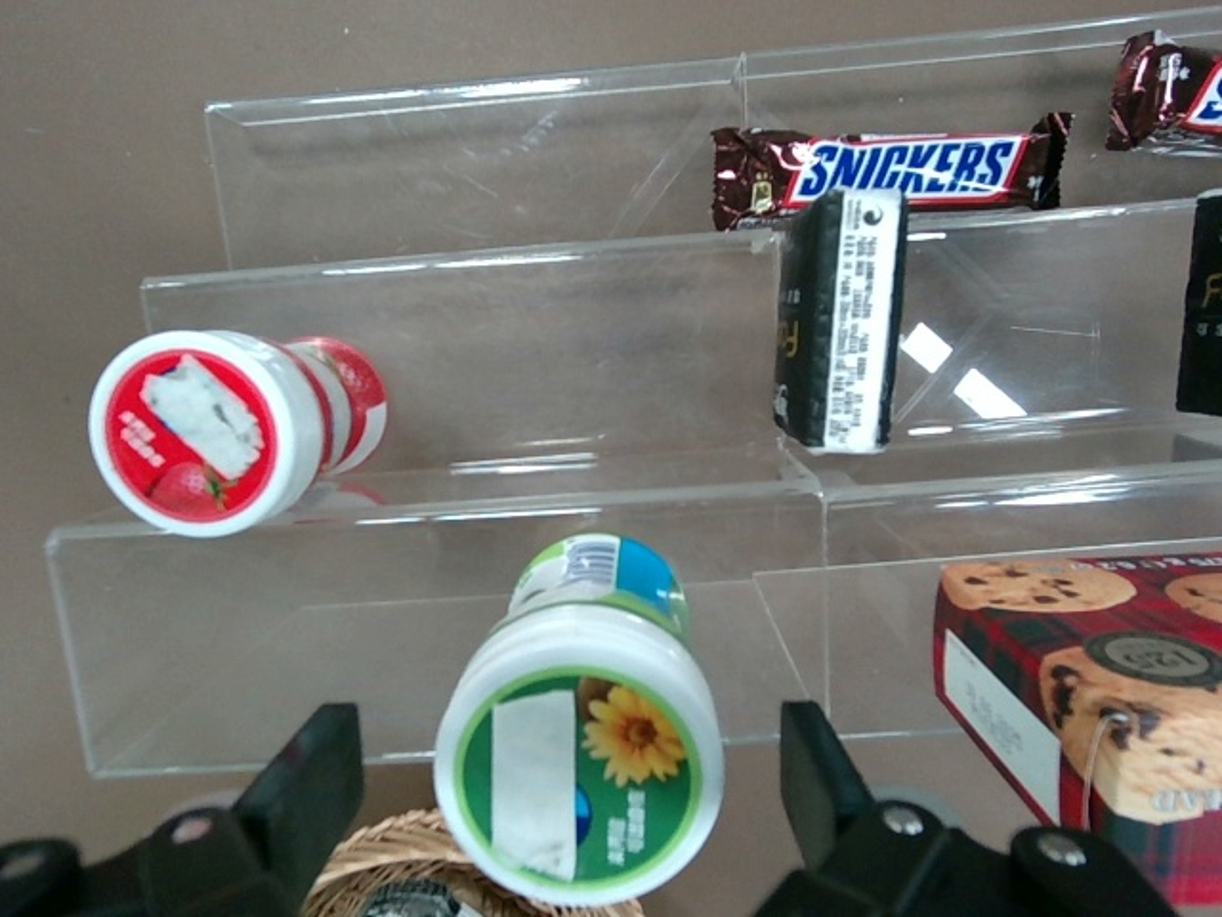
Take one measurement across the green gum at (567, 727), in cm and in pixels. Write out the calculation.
Physical span ≈ 5.3 cm
Endpoints: (434, 766), (707, 687)
Apparent span = √((707 − 434)² + (766 − 687)²) = 284 px
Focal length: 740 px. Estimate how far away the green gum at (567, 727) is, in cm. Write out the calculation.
Distance = focal length × physical span / apparent span = 740 × 5.3 / 284 = 13.8 cm
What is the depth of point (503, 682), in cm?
13.3
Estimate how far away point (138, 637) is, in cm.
22.3
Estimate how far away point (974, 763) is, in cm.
38.0
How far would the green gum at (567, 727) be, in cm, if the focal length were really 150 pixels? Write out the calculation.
Distance = focal length × physical span / apparent span = 150 × 5.3 / 284 = 2.8 cm
